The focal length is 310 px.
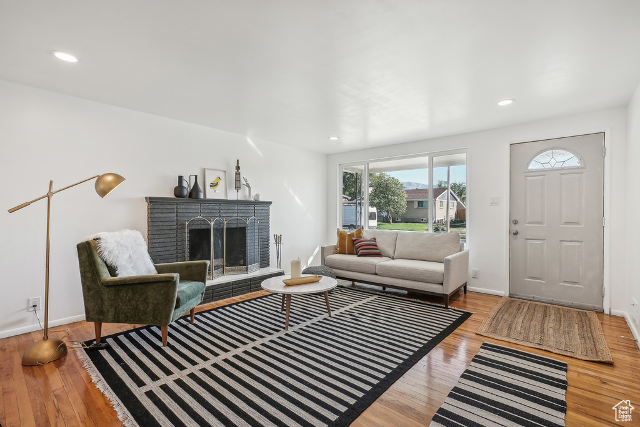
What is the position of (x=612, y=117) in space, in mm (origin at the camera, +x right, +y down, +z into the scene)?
(3269, -1080, 3451)

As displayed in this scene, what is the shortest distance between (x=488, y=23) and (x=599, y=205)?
2949 mm

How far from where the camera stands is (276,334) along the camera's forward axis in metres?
2.84

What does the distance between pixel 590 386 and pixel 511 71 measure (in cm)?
237

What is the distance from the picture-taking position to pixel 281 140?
5066 mm

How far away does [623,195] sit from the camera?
11.1 feet

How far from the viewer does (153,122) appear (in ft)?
12.3

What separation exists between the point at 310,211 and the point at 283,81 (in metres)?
3.32

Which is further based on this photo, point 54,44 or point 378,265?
point 378,265

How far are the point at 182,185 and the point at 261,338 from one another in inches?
86.2

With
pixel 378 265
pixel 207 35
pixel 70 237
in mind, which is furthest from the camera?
pixel 378 265

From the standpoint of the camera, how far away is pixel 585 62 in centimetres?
239

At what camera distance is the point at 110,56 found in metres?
2.33

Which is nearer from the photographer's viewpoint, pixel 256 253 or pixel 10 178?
pixel 10 178

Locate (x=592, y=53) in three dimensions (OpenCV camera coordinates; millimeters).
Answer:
(1985, -1166, 2244)

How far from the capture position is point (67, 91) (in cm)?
302

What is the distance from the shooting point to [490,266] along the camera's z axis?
4.30 m

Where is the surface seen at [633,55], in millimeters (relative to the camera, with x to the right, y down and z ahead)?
(2318, -1172, 2281)

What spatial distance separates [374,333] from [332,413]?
1233mm

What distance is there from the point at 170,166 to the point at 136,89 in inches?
43.9

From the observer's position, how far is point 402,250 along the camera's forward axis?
15.3 ft

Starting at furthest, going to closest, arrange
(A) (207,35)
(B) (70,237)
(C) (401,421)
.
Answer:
1. (B) (70,237)
2. (A) (207,35)
3. (C) (401,421)

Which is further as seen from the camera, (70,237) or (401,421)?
(70,237)
